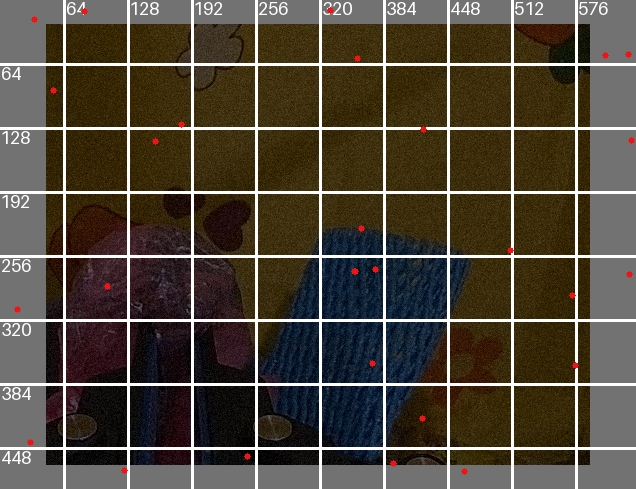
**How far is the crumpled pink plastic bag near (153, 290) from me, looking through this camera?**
Roughly 119 millimetres from the viewpoint.

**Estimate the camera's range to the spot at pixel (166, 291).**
Its depth is about 120 millimetres.

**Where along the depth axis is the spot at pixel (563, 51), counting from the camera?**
It's roughly 351 millimetres from the lens.

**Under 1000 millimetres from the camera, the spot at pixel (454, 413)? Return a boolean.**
True

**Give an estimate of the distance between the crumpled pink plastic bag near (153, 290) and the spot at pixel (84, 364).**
My estimate is 32 millimetres.

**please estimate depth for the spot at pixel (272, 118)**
Approximately 381 millimetres.

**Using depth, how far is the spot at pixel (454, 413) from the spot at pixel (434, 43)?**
Around 328 millimetres.

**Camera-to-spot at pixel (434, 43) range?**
361 millimetres.

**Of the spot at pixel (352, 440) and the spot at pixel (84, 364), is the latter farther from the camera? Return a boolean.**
False

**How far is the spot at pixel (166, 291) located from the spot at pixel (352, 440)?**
roughly 96 millimetres

